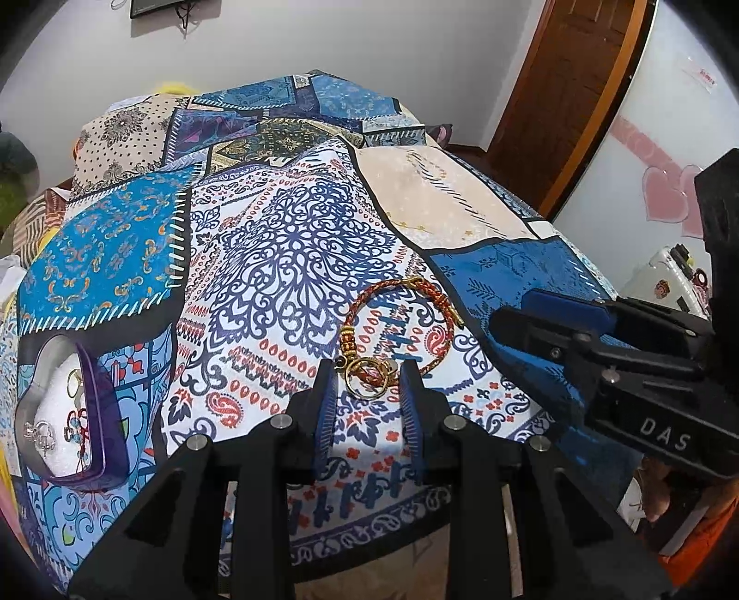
- measured depth of pixel (405, 63): 46 inches.
- pixel (384, 459) → pixel (564, 400) length: 4 inches.
- range to pixel (128, 331): 6 inches.
- camera depth of pixel (447, 238): 8 inches.
- camera-to-pixel (384, 459) distance: 4 inches.
- camera depth of pixel (502, 231): 10 inches.
